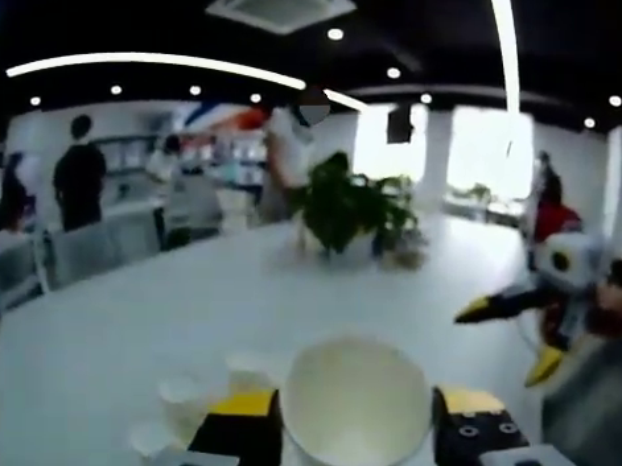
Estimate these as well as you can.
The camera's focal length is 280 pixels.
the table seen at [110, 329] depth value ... 471 mm
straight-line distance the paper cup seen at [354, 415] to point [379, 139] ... 5976 mm
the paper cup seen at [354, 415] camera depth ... 88 mm
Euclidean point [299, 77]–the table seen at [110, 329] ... 5162 mm
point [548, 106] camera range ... 3222 mm
